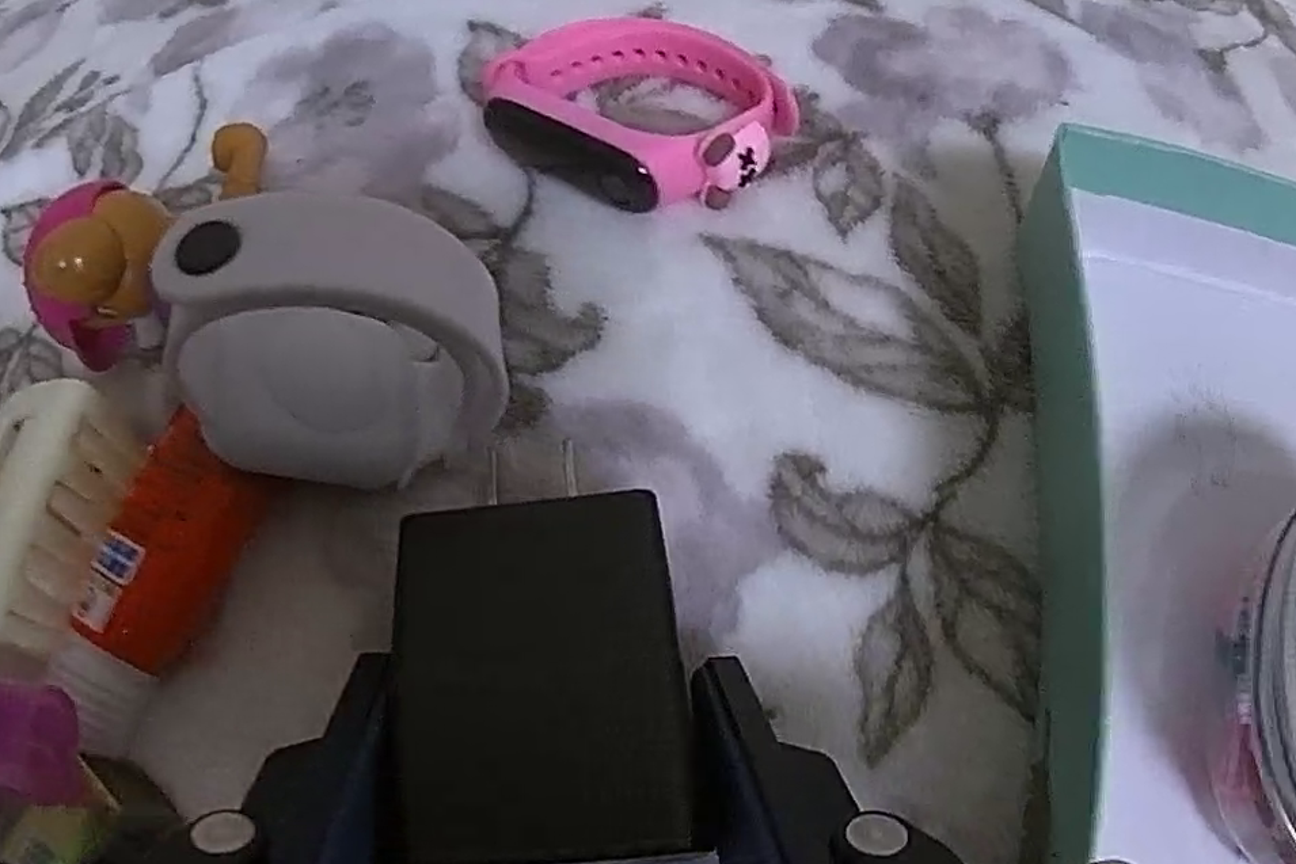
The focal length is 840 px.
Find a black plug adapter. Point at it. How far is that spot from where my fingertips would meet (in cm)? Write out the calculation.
Where the fingertips would meet: pixel (546, 687), depth ≈ 12.9 cm
Black plug adapter: pixel (542, 734), depth ≈ 9.8 cm
Ahead = object depth − fingertip depth = 9.8 − 12.9 = -3.1 cm
Right of the fingertips ≈ -0.1 cm
Down from the fingertips ≈ -0.3 cm
Total distance = √(ahead² + right² + down²) = √((-3.1)² + (-0.1)² + (-0.3)²) = 3.1 cm
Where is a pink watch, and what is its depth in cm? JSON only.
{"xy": [641, 171], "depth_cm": 15.8}
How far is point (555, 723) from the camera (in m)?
0.098
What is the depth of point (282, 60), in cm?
21.5
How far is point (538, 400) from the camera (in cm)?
15.3
